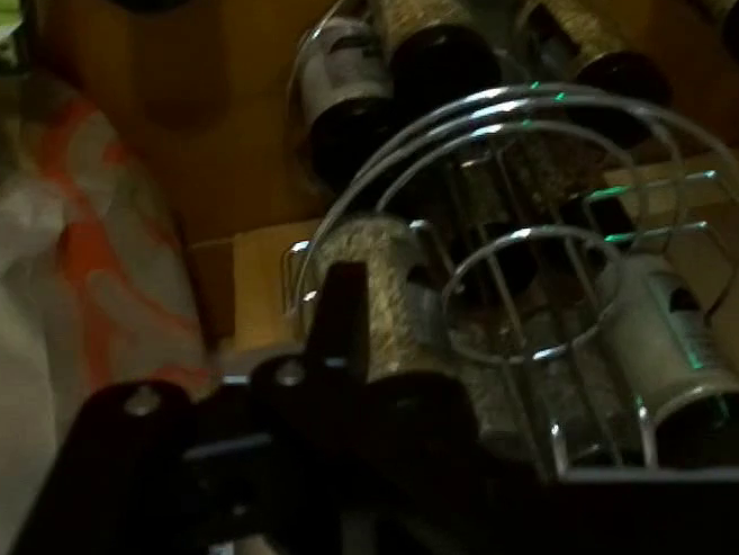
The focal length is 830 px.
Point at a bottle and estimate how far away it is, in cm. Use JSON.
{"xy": [445, 68], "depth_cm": 31.0}
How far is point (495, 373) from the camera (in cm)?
33.5
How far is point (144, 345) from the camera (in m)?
0.33
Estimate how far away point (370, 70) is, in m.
0.35
